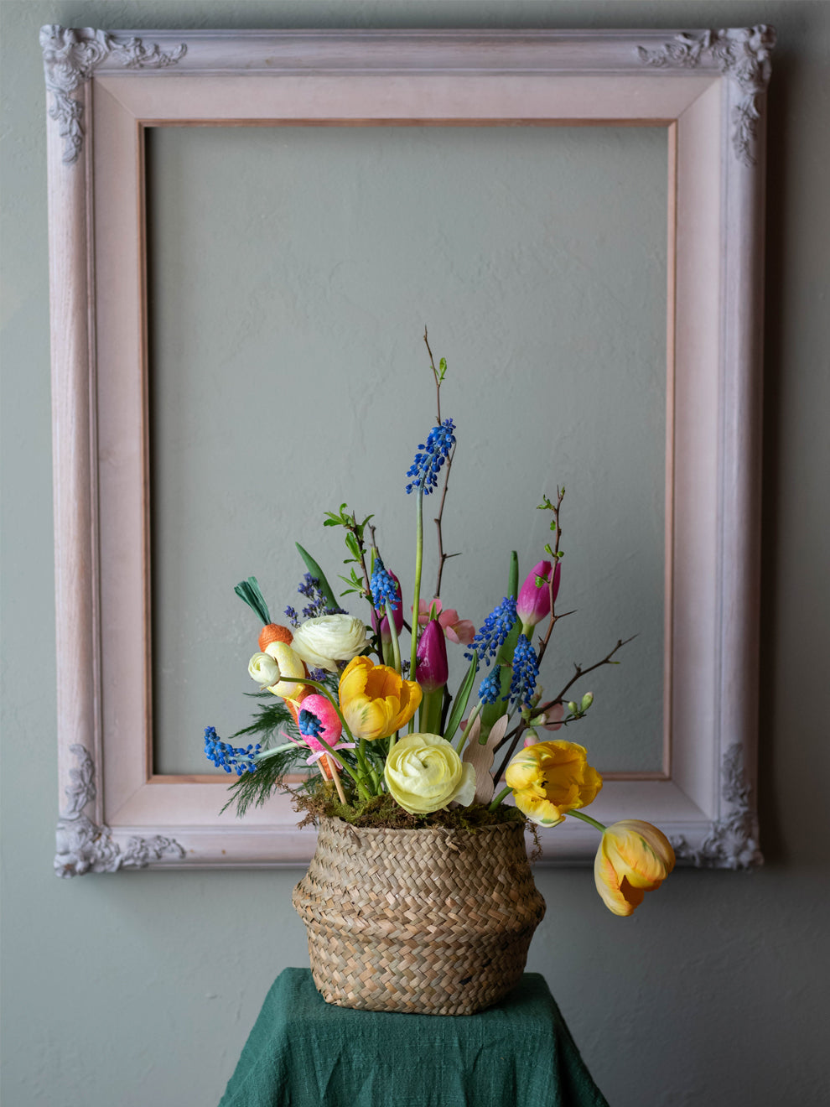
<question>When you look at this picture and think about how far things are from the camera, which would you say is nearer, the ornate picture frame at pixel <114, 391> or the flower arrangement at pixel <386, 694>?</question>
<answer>flower arrangement</answer>
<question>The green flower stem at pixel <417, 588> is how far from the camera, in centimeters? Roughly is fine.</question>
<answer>104</answer>
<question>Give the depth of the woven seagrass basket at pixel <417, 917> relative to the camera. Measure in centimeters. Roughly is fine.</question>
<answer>98</answer>
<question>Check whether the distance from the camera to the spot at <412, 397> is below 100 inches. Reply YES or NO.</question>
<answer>YES</answer>
